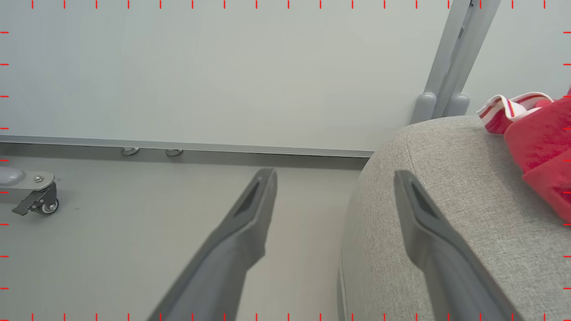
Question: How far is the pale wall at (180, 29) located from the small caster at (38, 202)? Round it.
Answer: Roughly 0.42 m

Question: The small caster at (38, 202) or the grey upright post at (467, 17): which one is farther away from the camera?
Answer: The small caster

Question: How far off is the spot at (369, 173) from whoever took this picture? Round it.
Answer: Roughly 0.33 m

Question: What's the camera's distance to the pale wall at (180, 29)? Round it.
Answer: Roughly 0.51 m

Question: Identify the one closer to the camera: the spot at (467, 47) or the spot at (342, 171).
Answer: The spot at (467, 47)

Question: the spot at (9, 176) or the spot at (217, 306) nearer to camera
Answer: The spot at (217, 306)

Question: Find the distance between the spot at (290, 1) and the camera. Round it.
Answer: Roughly 0.46 m

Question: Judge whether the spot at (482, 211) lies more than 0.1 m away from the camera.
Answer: Yes

